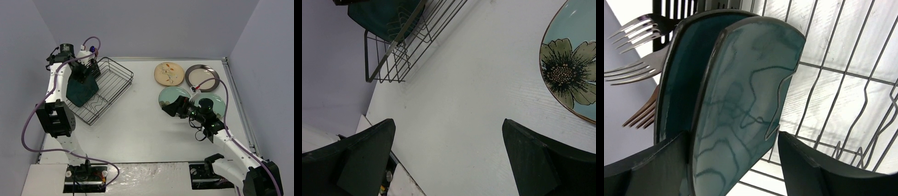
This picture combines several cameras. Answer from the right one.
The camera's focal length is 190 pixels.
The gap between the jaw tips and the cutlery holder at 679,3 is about 0.149 metres.
